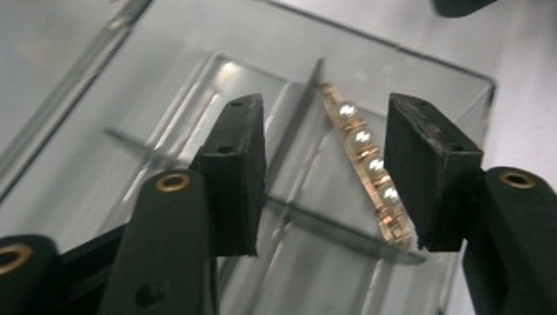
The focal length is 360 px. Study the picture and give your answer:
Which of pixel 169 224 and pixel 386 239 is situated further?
pixel 386 239

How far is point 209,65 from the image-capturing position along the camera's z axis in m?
0.172

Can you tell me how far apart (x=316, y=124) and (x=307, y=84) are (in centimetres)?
2.1

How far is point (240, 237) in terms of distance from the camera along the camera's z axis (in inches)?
2.92

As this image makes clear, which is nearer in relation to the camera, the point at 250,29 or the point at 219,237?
the point at 219,237

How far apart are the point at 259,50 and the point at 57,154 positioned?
0.322 feet

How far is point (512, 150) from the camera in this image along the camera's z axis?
0.153 meters

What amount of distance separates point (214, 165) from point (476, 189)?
5.3 centimetres

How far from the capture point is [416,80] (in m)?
0.168

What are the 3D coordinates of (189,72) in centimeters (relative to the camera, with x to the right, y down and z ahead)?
(-4.1, -4.0, 17.0)

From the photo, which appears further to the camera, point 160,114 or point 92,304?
point 160,114

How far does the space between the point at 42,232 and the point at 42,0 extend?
0.119 meters

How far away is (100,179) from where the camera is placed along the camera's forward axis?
15.1 cm

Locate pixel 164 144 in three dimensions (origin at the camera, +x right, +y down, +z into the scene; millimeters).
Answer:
(-48, -6, 157)

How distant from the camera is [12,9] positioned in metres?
0.187

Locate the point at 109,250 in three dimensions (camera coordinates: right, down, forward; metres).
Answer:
(-0.030, 0.017, 0.068)

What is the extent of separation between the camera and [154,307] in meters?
0.047

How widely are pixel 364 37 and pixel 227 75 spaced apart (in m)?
0.071

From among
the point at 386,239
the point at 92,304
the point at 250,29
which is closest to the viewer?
the point at 92,304

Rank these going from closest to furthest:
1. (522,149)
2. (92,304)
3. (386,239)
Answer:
(92,304) → (386,239) → (522,149)

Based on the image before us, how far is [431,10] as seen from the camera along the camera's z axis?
18.2 cm

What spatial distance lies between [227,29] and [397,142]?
0.122 metres

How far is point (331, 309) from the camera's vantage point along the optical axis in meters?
0.132
